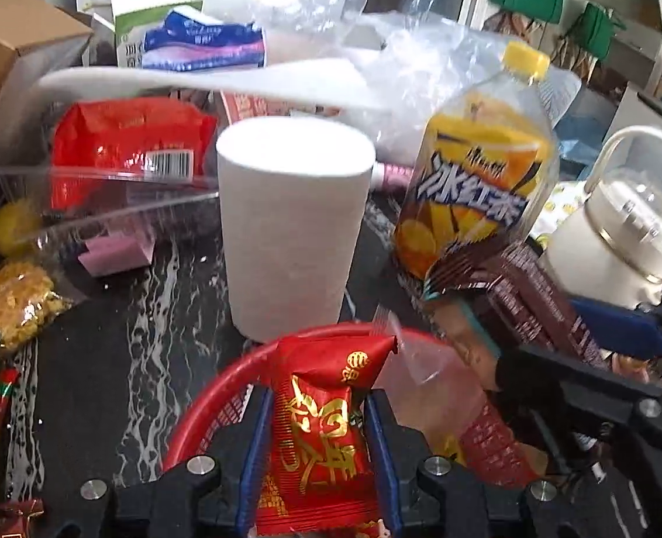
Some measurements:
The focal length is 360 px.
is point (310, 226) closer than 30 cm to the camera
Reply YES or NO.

YES

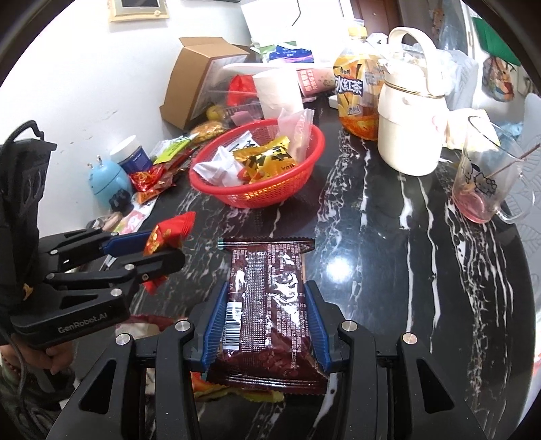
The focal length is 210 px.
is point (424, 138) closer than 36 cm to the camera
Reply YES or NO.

YES

